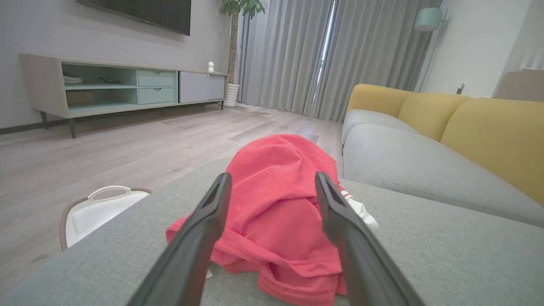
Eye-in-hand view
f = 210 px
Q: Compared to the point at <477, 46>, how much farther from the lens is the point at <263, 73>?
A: approximately 1.98 m
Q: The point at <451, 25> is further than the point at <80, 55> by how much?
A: approximately 0.83 m
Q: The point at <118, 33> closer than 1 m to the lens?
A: no
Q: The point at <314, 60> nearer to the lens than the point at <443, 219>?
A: no
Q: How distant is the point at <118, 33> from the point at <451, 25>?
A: approximately 3.57 m
